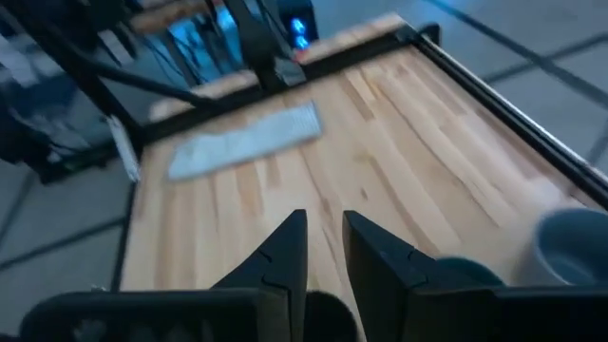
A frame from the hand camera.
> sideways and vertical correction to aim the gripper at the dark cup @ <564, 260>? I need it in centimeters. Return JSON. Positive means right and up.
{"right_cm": 26.7, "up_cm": -14.9}
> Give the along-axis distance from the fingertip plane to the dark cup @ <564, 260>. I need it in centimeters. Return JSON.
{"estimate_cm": 17.4}
